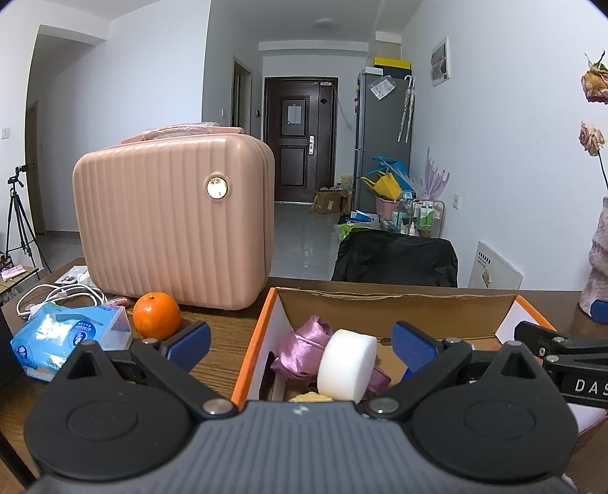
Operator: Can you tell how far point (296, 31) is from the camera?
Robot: about 3062 mm
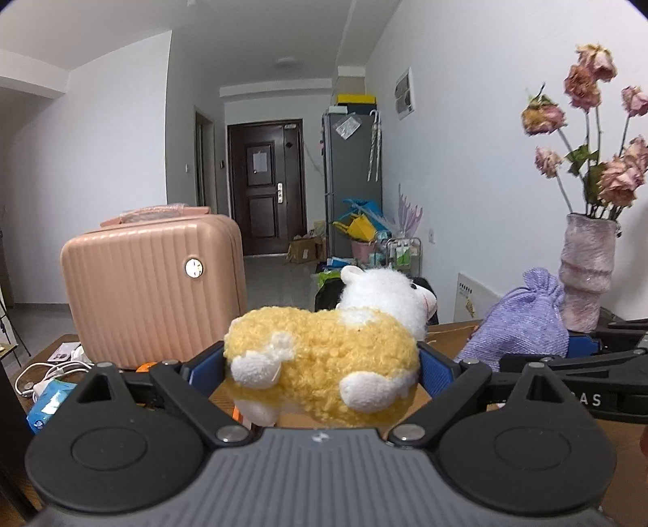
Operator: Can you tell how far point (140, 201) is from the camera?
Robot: about 2282 mm
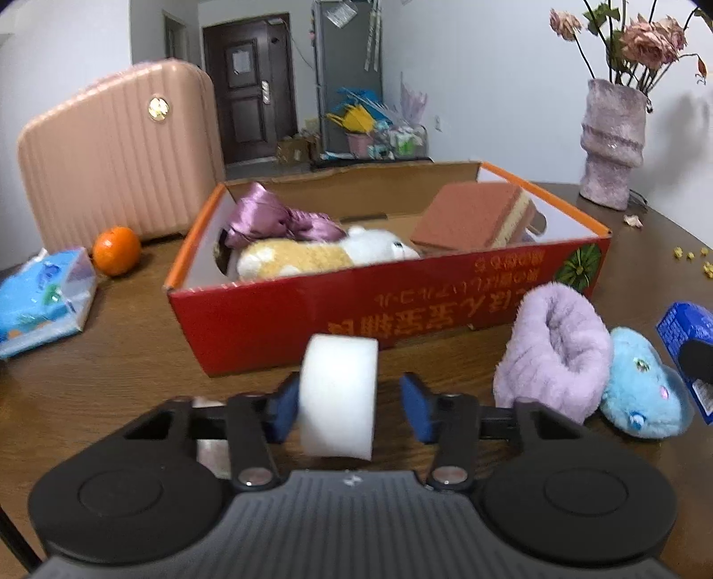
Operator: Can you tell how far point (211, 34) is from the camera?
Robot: about 3009 mm
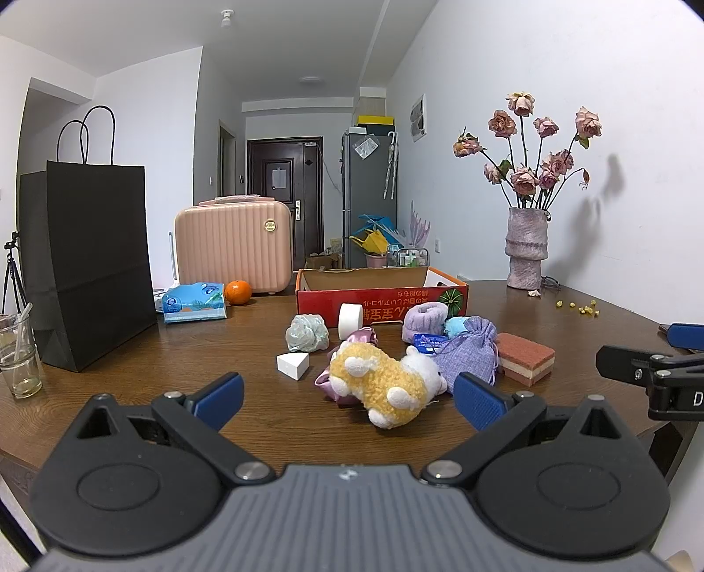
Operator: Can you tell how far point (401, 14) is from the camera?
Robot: about 1857 mm
